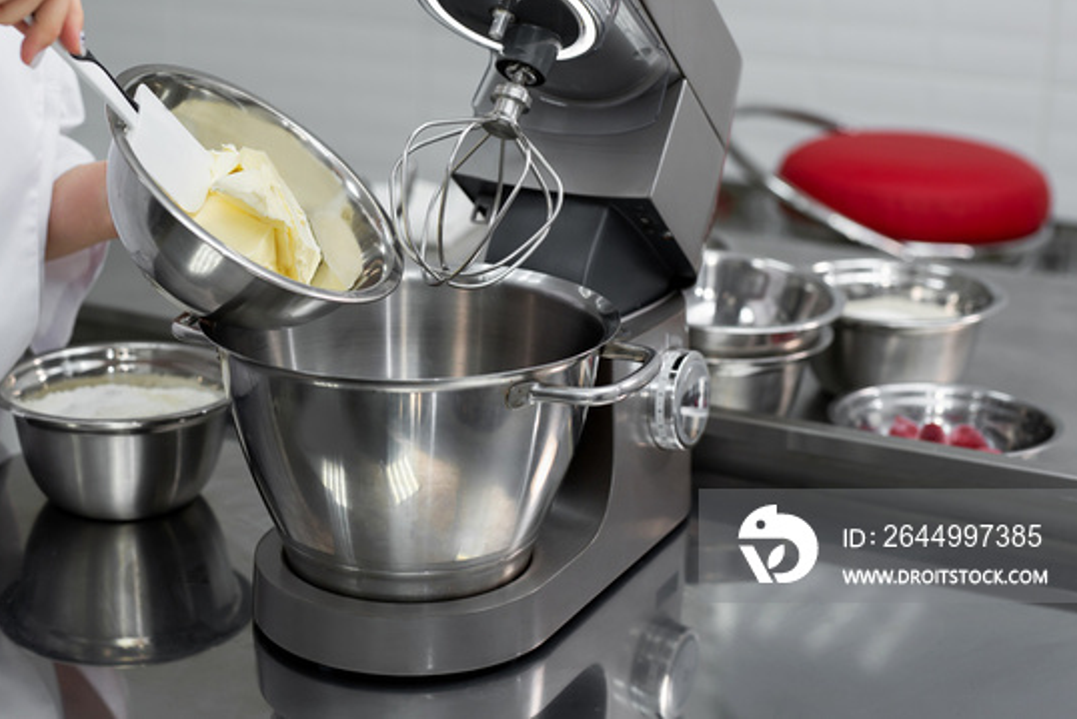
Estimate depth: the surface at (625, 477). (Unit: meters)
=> 1.369 m from the camera.
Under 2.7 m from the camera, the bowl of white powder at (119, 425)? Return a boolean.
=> True
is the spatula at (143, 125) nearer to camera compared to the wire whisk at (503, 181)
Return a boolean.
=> True
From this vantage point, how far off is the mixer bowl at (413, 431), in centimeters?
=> The mixer bowl at (413, 431) sits about 121.0 cm away.
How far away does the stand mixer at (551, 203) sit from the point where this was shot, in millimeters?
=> The depth is 1398 mm.
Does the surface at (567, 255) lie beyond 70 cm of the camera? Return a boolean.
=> True
